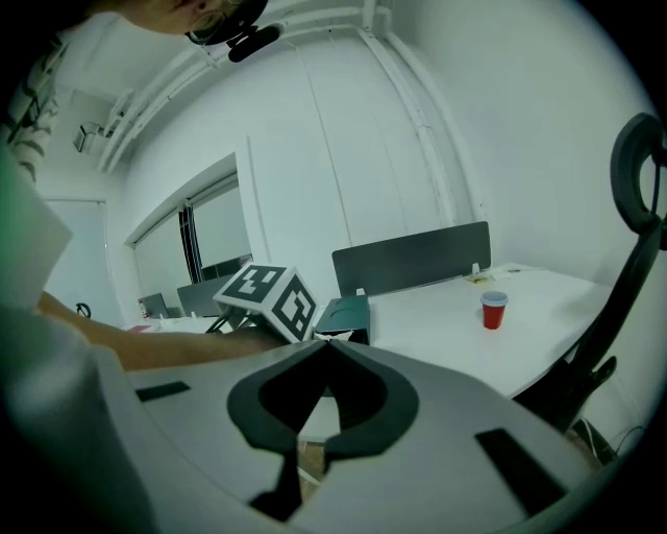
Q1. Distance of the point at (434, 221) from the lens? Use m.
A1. about 0.757 metres

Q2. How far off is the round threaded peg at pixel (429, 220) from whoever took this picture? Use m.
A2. I don't see the round threaded peg anywhere in the frame.

